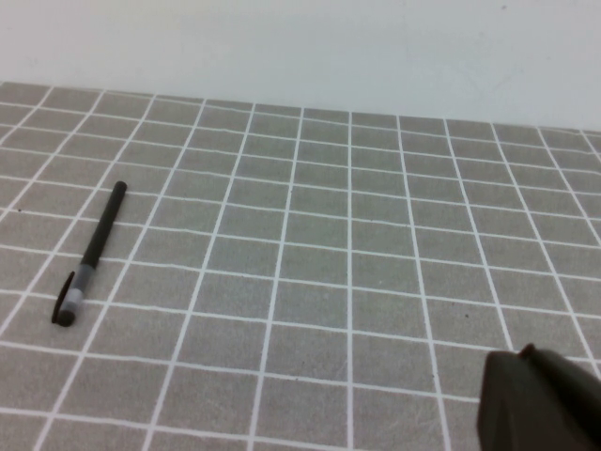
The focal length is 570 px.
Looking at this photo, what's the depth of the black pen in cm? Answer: 33.0cm
